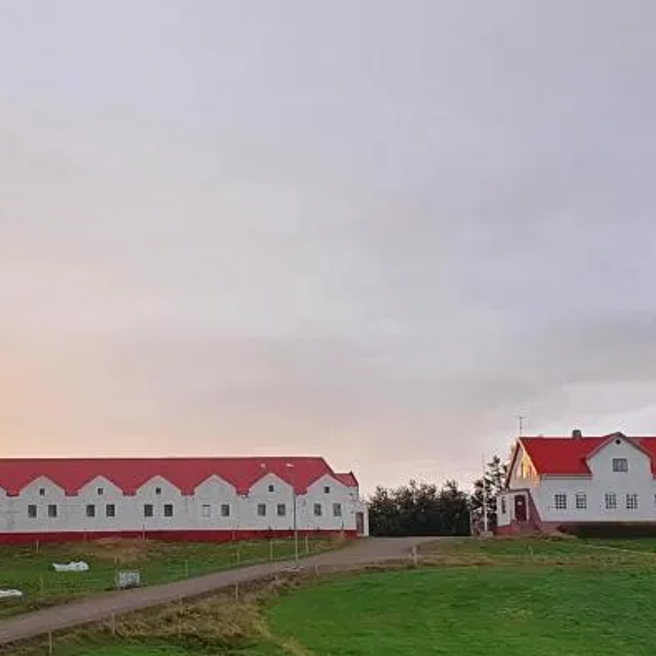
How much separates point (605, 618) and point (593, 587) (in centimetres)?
731

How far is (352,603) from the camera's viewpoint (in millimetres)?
51398

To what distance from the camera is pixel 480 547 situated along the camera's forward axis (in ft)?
248

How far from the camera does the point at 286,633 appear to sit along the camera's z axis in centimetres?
4314

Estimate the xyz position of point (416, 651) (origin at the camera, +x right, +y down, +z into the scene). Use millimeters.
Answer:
(3010, 11105, 39311)

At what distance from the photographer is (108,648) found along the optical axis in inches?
1592

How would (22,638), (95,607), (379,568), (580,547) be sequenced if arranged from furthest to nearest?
1. (580,547)
2. (379,568)
3. (95,607)
4. (22,638)

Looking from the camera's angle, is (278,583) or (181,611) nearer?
(181,611)

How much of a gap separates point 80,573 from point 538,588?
29342 mm

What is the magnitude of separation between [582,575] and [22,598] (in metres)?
27.8

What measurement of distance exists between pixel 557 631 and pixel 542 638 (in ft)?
6.30

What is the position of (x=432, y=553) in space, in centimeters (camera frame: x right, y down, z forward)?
(649, 1403, 7145)

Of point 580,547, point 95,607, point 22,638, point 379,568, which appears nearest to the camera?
point 22,638

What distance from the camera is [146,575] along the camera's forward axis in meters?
66.5

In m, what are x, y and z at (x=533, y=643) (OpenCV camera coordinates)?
(7.56, 11.60, 42.04)

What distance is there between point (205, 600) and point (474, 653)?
1509 centimetres

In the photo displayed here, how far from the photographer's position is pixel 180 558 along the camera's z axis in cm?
7713

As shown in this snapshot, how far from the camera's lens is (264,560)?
238 ft

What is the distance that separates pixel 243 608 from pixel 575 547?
34.5 m

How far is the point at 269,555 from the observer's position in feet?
250

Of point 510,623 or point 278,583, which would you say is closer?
point 510,623

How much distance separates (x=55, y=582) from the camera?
64.4 m
